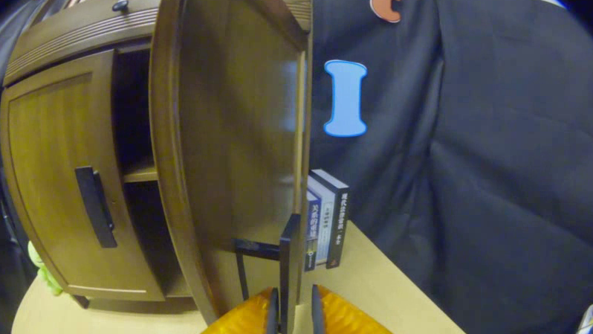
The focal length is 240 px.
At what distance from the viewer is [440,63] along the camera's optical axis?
2.614 feet

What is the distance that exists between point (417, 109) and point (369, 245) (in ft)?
1.990

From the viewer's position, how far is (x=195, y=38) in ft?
0.281

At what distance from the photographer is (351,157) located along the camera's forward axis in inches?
32.48

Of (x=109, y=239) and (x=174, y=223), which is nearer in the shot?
(x=174, y=223)

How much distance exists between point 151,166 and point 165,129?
333 mm

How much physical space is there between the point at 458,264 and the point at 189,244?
0.986 metres

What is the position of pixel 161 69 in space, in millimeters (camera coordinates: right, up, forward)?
(-53, 46, 78)

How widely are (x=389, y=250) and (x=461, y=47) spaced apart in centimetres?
108.0

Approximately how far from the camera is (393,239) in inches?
38.50

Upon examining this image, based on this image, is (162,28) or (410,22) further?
(410,22)

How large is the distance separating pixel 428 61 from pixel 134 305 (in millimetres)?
1317

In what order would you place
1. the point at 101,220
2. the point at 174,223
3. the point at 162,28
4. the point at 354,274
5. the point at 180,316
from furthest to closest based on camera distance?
the point at 354,274 > the point at 180,316 > the point at 101,220 > the point at 174,223 > the point at 162,28

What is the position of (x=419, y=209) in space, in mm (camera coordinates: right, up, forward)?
(529, -194, 914)

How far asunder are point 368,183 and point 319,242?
14.82 inches

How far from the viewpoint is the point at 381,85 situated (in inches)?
31.42

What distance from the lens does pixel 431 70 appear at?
2.644 ft

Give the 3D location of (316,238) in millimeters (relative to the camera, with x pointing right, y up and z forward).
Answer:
(51, -206, 585)

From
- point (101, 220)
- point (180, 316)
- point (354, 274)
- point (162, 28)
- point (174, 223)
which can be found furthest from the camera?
point (354, 274)

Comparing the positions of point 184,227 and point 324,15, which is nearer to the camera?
point 184,227

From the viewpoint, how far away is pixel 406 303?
0.445 metres

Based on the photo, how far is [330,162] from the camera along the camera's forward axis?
0.809m

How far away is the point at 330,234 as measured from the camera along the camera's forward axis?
587 millimetres
